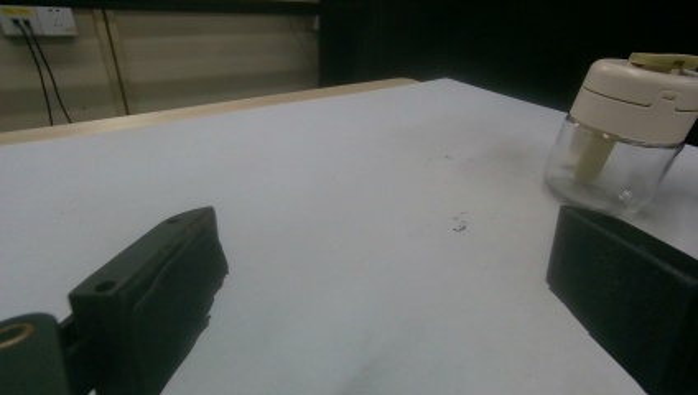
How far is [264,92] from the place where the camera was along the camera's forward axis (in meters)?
1.755

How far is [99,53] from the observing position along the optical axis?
1.205 metres

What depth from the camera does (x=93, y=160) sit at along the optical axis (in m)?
0.300

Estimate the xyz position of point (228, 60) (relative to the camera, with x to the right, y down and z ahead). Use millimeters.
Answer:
(-526, -599, 1545)

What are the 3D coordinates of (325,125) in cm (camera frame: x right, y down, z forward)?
(-2.8, -8.4, 41.9)

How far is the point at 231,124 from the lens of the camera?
0.393 meters

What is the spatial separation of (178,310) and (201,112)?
1.487 feet

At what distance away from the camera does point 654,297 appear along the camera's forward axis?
0.206 feet

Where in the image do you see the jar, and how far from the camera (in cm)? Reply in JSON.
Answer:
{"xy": [621, 137], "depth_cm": 27.4}

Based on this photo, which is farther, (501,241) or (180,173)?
(180,173)

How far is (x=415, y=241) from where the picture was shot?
252 mm

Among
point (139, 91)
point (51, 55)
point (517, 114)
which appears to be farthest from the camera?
point (139, 91)

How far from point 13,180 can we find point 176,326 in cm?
29.4

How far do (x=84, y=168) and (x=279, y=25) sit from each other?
5.089ft

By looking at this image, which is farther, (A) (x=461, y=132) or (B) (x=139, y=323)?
(A) (x=461, y=132)

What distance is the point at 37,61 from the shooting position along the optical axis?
3.537ft

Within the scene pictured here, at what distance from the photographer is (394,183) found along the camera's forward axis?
31.9 centimetres

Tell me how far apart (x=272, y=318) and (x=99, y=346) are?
0.129 meters
